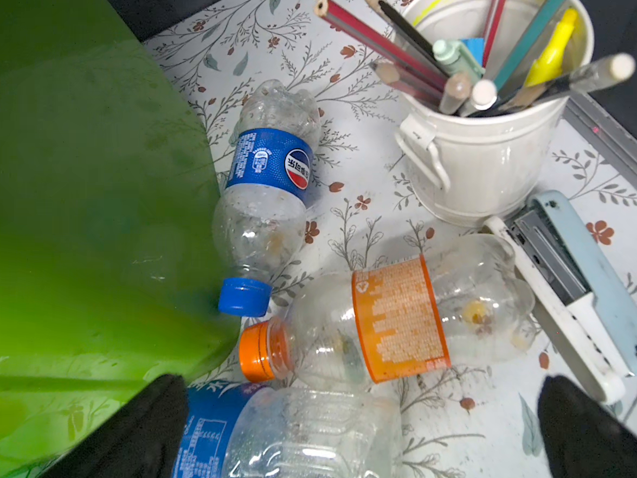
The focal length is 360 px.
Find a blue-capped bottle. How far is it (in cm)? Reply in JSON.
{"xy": [269, 184], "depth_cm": 24.0}
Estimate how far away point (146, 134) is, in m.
0.23
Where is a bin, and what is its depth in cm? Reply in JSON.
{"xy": [2, 207], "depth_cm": 12.0}
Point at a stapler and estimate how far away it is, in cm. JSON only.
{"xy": [588, 286], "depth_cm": 19.8}
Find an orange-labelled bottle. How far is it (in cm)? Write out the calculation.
Position in the image: (397, 314)
Opposite edges: (241, 365), (528, 285)
Span in pixels = sqrt((528 - 241)**2 + (365 - 285)**2) = 298 px
True span ~ 16.0 cm
Distance from the camera = focal length * true span / span in pixels = 360 * 16.0 / 298 = 19.3 cm
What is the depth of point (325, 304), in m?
0.19
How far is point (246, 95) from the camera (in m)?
0.36
